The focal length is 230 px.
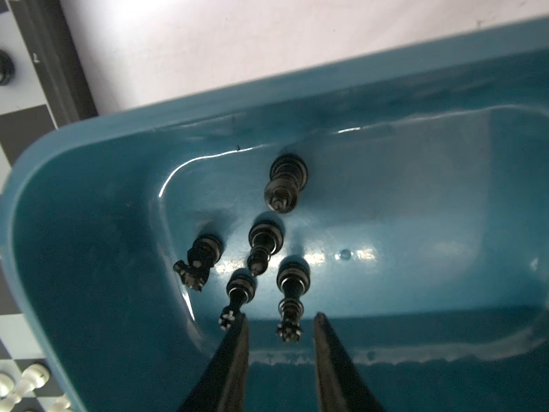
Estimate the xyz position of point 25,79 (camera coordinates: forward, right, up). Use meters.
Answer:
(0.106, -0.115, 0.055)

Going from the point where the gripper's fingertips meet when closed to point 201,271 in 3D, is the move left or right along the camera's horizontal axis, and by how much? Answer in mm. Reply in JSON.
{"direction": "left", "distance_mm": 38}

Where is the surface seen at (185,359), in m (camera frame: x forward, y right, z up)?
(0.150, -0.056, -0.090)

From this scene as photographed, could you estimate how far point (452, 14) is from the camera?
3.69 inches

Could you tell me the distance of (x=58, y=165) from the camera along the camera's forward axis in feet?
0.229

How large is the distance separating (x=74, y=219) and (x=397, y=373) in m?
0.183

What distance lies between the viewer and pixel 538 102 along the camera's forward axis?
3.76 inches

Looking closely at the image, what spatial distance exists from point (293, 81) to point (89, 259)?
111 millimetres

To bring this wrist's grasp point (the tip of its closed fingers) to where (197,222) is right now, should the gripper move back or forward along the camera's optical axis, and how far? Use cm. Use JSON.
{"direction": "forward", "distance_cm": 4.1}

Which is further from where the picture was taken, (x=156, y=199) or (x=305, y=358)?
(x=305, y=358)

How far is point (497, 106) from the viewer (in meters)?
0.099

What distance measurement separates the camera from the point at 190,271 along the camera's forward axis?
0.118 metres

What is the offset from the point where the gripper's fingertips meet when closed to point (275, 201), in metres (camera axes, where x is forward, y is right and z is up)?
(-0.017, 0.000, 0.048)

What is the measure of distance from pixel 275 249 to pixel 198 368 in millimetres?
94

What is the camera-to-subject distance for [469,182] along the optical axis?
0.365ft

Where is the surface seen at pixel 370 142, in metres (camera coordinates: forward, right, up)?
(0.111, 0.047, 0.029)

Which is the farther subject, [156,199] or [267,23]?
[156,199]

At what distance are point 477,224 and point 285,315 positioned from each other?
0.351 ft

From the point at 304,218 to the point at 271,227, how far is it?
0.74 inches

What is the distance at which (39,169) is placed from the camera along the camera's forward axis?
0.222 ft

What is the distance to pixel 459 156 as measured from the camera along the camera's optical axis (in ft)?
0.355

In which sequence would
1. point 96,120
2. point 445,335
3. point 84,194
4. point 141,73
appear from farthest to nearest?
point 445,335 > point 141,73 > point 84,194 > point 96,120

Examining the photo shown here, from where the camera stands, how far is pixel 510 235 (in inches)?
4.62

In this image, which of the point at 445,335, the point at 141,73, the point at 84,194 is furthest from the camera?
the point at 445,335

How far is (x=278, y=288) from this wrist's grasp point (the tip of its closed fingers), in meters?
0.040

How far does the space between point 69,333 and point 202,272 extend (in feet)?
0.177
